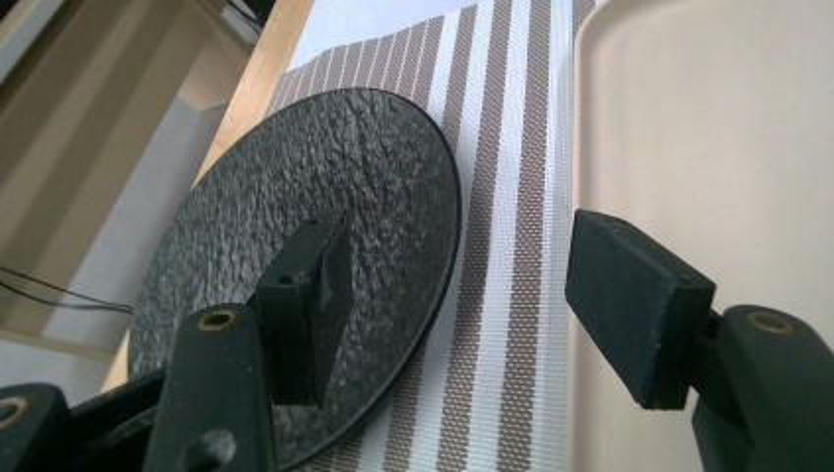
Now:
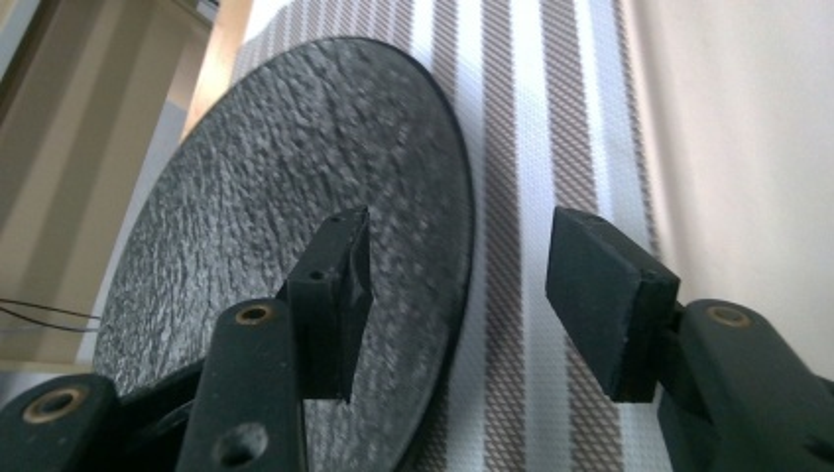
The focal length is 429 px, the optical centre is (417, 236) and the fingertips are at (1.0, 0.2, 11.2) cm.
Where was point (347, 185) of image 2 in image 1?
[367, 201]
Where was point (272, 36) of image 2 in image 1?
[314, 71]
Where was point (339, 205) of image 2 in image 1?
[359, 214]
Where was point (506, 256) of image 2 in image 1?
[477, 265]
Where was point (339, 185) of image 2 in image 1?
[361, 200]
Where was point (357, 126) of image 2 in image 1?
[381, 158]
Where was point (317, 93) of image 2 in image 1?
[352, 127]
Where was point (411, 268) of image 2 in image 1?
[410, 265]
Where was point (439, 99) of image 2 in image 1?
[445, 149]
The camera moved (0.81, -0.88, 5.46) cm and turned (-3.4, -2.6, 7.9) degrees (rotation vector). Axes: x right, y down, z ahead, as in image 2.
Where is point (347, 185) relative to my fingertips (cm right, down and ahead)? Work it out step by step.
In image 1: (367, 201)
Lens distortion: small
With the camera's turn undone = (367, 201) rotated by (3.4, 2.6, -7.9) degrees = (380, 181)
Parallax in x = 380 - 347 = 33 px
Pixels from centre = 380 - 417 = -37 px
Depth = (focal length × move right - pixels from centre × move ahead) / parallax = (429 × 0.81 - (-37) × 5.46) / 33 = (347.49 - (-202.02)) / 33 = 549.51 / 33 = 16.7 cm
Right of the camera = (x - centre x) × depth / focal length = (347 - 417) × 16.7 / 429 = -2.7 cm
Down from the camera = (y - centre y) × depth / focal length = (185 - 236) × 16.7 / 429 = -2.0 cm
Offset = (right, down, depth) - fingertips = (-2.7, -2.0, 16.7) - (1.0, 0.2, 11.2) = (-3.7, -2.2, 5.5) cm
Between the fingers? no
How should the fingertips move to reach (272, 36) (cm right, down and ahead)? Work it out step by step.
In image 1: (314, 71)
Lens distortion: small
With the camera's turn undone = (314, 71) rotated by (3.4, 2.6, -7.9) degrees = (308, 58)
Parallax in x = 308 - 272 = 36 px
Pixels from centre = 308 - 417 = -109 px
Depth = (focal length × move right - pixels from centre × move ahead) / parallax = (429 × 0.81 - (-109) × 5.46) / 36 = (347.49 - (-595.14)) / 36 = 942.63 / 36 = 26.2 cm
Right of the camera = (x - centre x) × depth / focal length = (272 - 417) × 26.2 / 429 = -8.9 cm
Down from the camera = (y - centre y) × depth / focal length = (36 - 236) × 26.2 / 429 = -12.2 cm
Offset = (right, down, depth) - fingertips = (-8.9, -12.2, 26.2) - (1.0, 0.2, 11.2) = (-9.9, -12.4, 15.0) cm
Between the fingers? no
